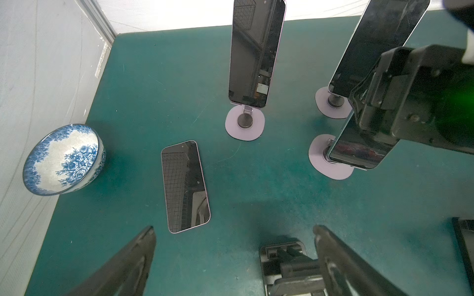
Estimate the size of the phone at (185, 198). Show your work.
True size ≈ 14.8 cm
Opposite edges: (177, 144), (190, 228)
Size in pixels = √((190 − 177)² + (228 − 144)²) = 85 px
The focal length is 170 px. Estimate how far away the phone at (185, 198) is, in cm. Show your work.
Distance = focal length × true size / size in pixels = 170 × 14.8 / 85 = 29.6 cm
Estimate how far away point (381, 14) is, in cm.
23.6
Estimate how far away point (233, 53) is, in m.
0.215
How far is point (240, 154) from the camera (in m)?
0.322
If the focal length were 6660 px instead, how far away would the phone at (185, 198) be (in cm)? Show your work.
Distance = focal length × true size / size in pixels = 6660 × 14.8 / 85 = 1159.6 cm
